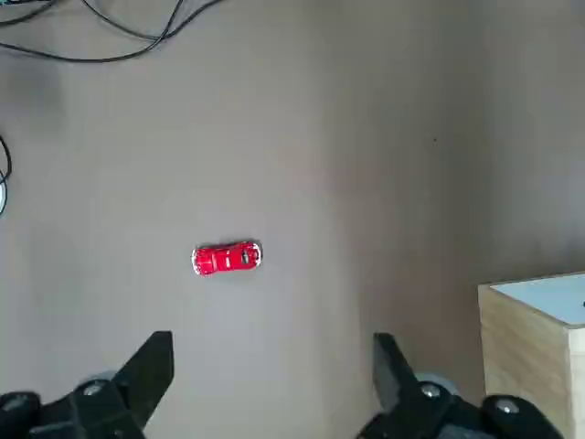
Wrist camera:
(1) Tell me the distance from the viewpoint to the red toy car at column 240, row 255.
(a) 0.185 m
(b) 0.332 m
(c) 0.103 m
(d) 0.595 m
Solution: (d)
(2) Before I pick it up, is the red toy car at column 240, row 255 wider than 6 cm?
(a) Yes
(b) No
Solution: (b)
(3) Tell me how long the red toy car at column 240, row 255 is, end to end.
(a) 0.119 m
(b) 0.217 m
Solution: (a)
